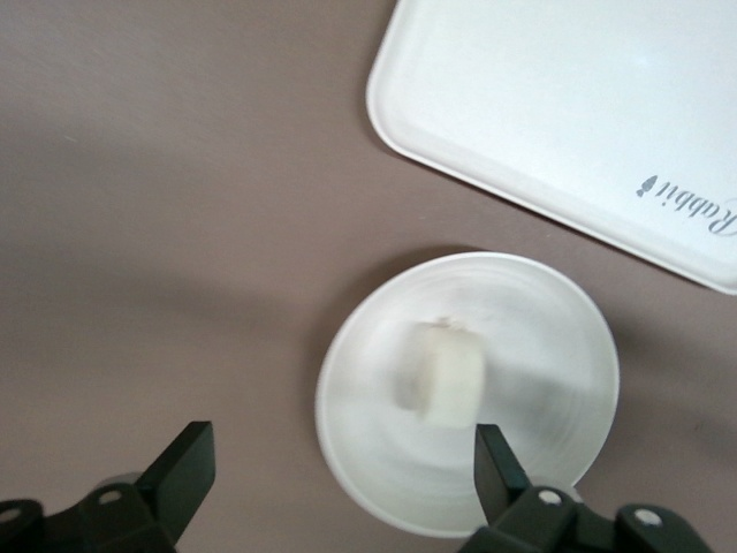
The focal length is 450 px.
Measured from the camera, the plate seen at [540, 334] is 30.3 centimetres away.
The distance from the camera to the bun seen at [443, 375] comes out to 28.0 centimetres.
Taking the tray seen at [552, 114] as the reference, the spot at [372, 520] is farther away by 5.6 centimetres.
